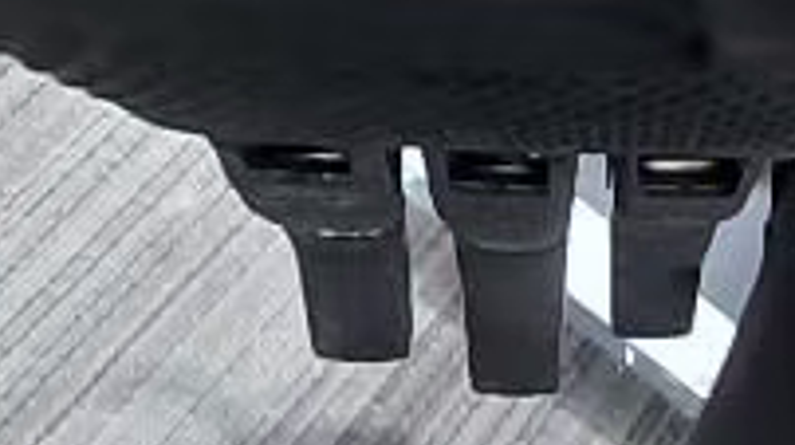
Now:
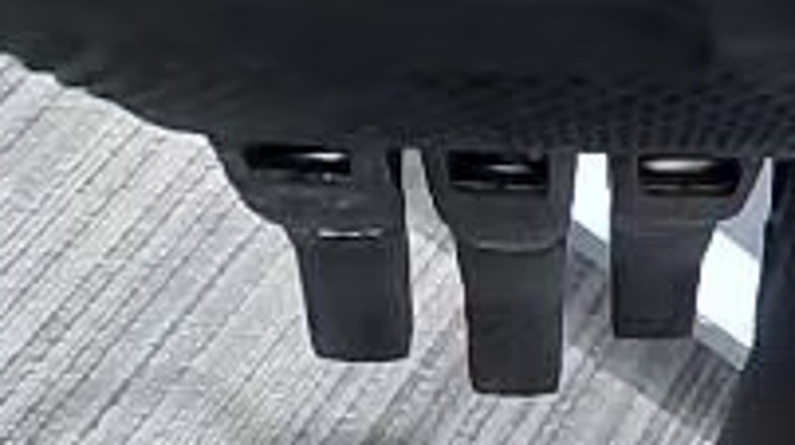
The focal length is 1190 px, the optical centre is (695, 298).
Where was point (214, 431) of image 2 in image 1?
out of view
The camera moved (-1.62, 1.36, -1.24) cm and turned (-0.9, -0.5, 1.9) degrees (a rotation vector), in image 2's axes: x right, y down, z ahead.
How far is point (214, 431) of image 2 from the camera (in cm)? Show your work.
Same point in image 1: out of view, so can't triangulate
Depth ≈ 62.1 cm
